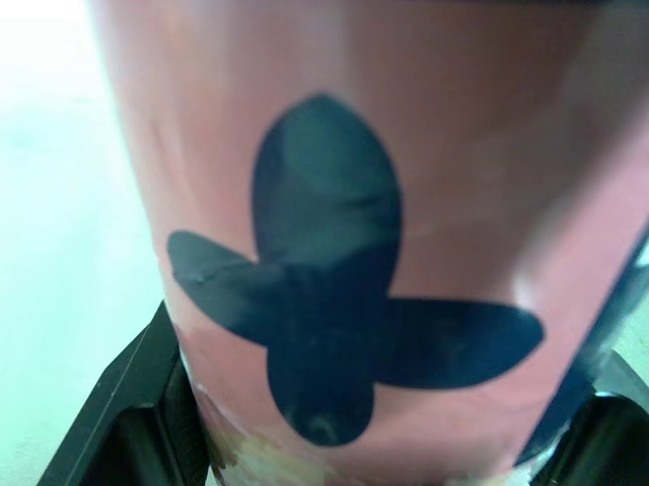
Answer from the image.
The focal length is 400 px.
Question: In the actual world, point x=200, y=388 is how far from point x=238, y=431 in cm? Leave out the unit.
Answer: 0.9

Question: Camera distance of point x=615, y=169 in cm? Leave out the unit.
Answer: 4.5

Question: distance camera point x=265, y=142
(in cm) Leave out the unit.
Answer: 4.5

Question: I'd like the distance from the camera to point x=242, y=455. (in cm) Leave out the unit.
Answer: 6.2

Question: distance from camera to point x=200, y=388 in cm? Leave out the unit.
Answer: 6.3

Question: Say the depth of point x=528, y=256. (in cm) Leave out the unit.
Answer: 4.8

